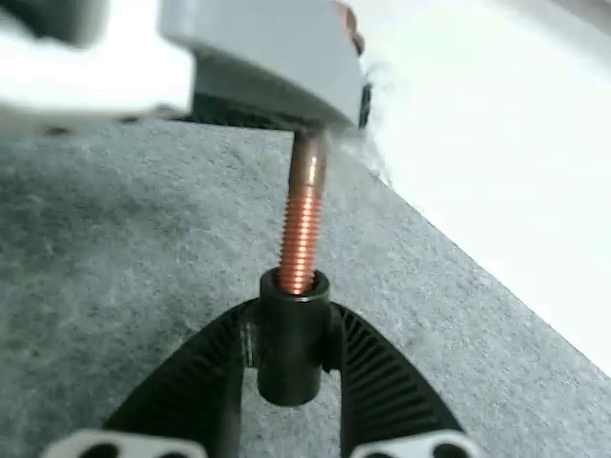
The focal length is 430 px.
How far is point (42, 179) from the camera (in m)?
0.231
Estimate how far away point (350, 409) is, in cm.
8.6
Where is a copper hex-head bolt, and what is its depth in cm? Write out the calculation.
Location: (308, 161)
Edge pixels: (293, 294), (312, 133)
Apparent size = √((312 - 293)² + (294 - 133)²) = 162 px
Actual size ≈ 4.0 cm
Distance from the camera = focal length · actual size / apparent size = 430 · 4.0 / 162 = 10.6 cm
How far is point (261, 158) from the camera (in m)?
0.383
